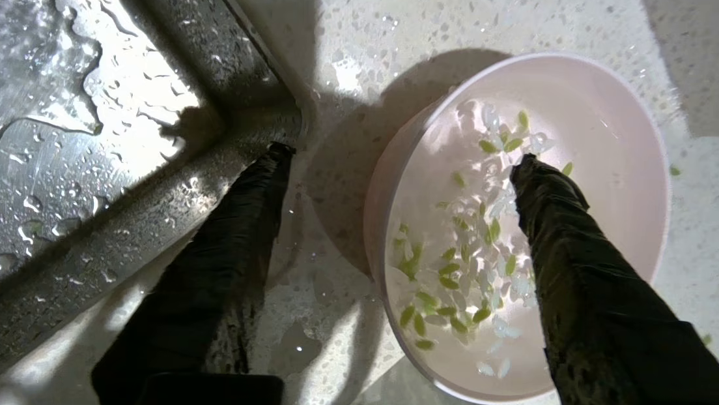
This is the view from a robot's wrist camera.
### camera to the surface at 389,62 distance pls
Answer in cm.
18.3 cm

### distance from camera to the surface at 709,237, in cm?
29.8 cm

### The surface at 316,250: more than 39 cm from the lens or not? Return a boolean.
false

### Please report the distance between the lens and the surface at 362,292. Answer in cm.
19.5 cm

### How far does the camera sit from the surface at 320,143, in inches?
7.0 in

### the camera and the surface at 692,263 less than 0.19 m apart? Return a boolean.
false

